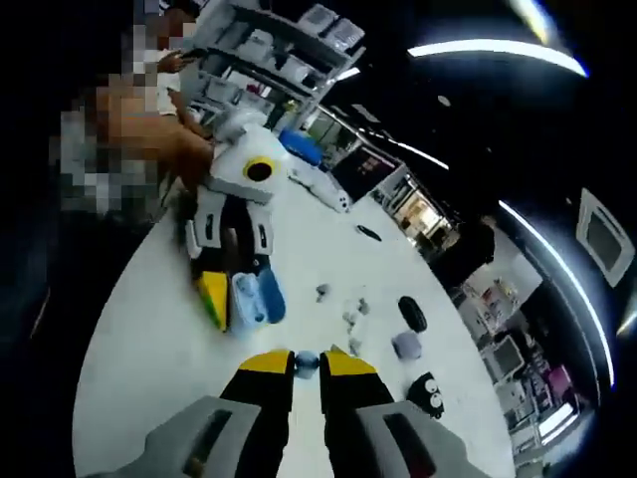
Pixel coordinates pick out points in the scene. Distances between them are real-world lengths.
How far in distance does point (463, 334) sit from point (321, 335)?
2.515ft

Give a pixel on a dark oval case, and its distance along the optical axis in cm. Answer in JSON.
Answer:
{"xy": [411, 314], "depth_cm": 38.7}

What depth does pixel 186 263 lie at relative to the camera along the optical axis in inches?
7.12

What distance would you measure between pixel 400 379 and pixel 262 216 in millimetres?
286

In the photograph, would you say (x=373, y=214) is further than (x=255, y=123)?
Yes

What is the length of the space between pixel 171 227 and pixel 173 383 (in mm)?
165

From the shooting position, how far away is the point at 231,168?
0.535 feet

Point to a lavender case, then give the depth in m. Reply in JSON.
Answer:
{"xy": [406, 346], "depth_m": 0.281}

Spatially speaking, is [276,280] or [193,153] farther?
[193,153]

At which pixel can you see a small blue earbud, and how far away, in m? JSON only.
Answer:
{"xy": [307, 360], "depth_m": 0.114}

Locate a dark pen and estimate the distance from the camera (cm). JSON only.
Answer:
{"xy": [368, 232], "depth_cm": 62.4}

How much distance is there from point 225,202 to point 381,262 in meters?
0.458

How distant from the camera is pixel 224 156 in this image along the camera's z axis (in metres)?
0.157

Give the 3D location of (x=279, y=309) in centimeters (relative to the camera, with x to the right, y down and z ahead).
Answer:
(-2.5, 4.5, 15.8)

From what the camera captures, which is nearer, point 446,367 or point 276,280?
point 276,280

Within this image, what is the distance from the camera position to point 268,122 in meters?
1.071

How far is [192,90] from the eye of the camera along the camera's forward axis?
1213 millimetres

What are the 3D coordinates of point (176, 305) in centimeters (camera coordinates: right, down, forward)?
(-11.2, 4.5, 14.5)

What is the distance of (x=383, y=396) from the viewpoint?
0.062 m

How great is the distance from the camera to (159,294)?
0.460 ft

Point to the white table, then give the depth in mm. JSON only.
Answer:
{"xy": [149, 339], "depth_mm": 110}

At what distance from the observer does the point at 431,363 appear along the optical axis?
32.1 centimetres
